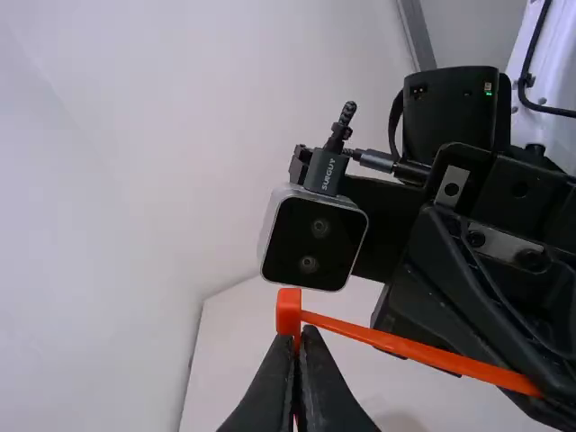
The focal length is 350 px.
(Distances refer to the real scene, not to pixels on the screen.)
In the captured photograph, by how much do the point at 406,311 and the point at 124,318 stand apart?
668 millimetres

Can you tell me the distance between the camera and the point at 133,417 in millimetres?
576

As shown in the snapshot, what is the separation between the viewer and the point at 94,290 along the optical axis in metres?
0.63

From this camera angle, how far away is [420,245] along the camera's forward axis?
143mm

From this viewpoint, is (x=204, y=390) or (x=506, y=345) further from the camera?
(x=204, y=390)

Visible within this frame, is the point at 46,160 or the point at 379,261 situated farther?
the point at 46,160

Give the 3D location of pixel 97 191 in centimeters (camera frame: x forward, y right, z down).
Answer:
(78.5, -44.6, -6.4)

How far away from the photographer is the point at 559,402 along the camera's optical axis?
0.08 metres

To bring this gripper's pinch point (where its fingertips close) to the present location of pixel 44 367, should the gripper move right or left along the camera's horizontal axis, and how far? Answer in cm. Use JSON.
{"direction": "left", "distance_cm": 34.2}

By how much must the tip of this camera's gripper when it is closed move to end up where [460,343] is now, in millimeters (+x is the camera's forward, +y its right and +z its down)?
(15, 51, 5)

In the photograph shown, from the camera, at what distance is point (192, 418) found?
2.133ft

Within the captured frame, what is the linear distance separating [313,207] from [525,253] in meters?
0.08

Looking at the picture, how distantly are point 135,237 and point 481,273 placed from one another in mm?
862

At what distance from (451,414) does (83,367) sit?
535mm

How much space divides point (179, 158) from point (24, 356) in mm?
526

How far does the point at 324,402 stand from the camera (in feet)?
0.19

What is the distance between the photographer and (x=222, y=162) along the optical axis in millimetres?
880

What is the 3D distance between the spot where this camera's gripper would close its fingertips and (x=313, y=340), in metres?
0.01

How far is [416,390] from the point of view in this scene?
1.665 feet

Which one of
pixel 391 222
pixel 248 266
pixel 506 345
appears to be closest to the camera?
pixel 506 345

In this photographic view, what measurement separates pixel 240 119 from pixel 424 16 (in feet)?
1.55

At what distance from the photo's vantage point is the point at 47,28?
2.377 ft

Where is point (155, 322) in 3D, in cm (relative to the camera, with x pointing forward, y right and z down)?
(76.1, -30.6, 22.5)

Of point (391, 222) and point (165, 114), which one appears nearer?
point (391, 222)

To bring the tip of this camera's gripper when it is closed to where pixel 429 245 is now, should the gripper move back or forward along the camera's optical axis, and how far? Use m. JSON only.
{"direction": "forward", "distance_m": 0.041}

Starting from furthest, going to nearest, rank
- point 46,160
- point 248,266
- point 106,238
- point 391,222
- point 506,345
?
point 248,266, point 106,238, point 46,160, point 391,222, point 506,345

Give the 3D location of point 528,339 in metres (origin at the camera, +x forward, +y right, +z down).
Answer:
(0.090, 0.060, 0.031)
